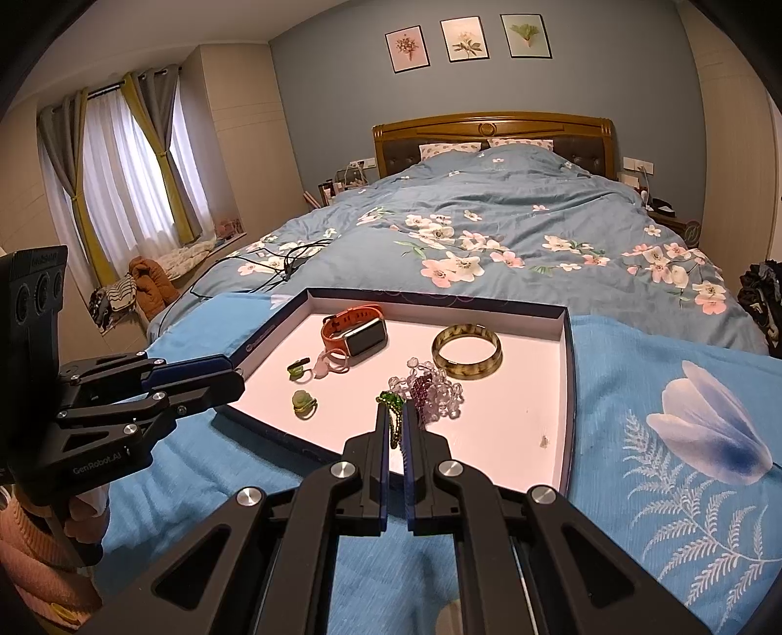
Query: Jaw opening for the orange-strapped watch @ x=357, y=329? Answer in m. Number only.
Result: 0.061
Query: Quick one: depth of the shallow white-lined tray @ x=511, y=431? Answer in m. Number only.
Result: 0.192
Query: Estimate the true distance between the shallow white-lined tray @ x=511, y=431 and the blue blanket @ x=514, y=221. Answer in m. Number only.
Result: 0.834
